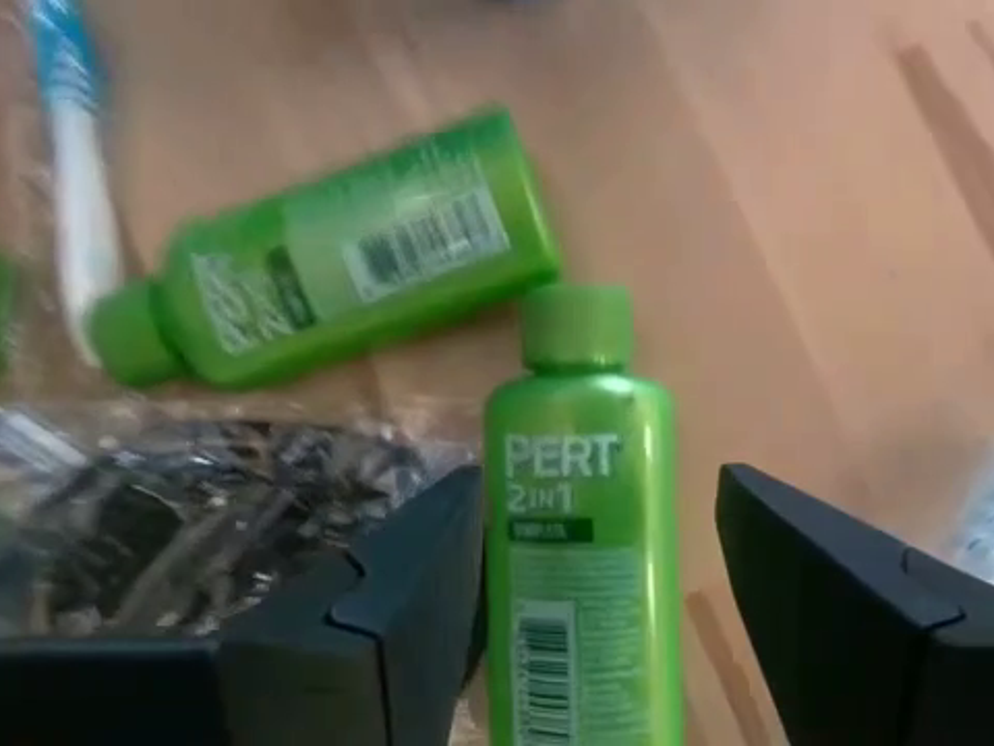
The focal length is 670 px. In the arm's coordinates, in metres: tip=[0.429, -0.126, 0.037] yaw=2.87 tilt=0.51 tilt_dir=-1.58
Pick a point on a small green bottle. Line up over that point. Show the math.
Small green bottle: pixel (576, 560)
Going straight down, the gripper lands at: (610, 487)
Gap right in the picture: about -0.005 m
Gap up in the picture: about -0.012 m
Picture right, in the arm's axes = (cos(yaw), sin(yaw)) = (cos(2.87), sin(2.87)) = (-0.963, 0.268)
Picture up, in the arm's axes = (-sin(yaw), cos(yaw)) = (-0.268, -0.963)
Move = gap right * picture right + gap up * picture up = -0.005 * (-0.963, 0.268) + (-0.012) * (-0.268, -0.963) = (0.008, 0.010) m
Target = tip + move = (0.429, -0.126) + (0.008, 0.010) = (0.437, -0.116) m
Distance to move = sqrt(0.008^2 + 0.010^2) = 0.013 m
Lined up before the move (within 0.02 m)? 0.013 < 0.02, so yes
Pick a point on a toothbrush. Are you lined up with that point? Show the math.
Toothbrush: pixel (69, 125)
Going straight down, the gripper lands at: (610, 487)
Gap right in the picture: about -0.128 m
Gap up in the picture: about 0.084 m
Picture right, in the arm's axes = (cos(yaw), sin(yaw)) = (cos(2.87), sin(2.87)) = (-0.963, 0.268)
Picture up, in the arm's axes = (-sin(yaw), cos(yaw)) = (-0.268, -0.963)
Move = gap right * picture right + gap up * picture up = -0.128 * (-0.963, 0.268) + 0.084 * (-0.268, -0.963) = (0.101, -0.115) m
Target = tip + move = (0.429, -0.126) + (0.101, -0.115) = (0.530, -0.241) m
Distance to move = sqrt(0.101^2 + (-0.115)^2) = 0.153 m
Lined up (within 0.02 m)? 0.153 >= 0.02, so no
